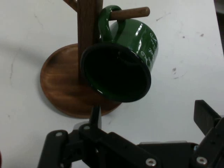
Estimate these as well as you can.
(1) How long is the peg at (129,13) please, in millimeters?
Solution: 44mm
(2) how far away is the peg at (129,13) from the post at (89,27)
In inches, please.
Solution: 1.9in
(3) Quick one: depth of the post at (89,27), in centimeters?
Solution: 23.5cm
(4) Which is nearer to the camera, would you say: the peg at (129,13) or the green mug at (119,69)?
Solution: The peg
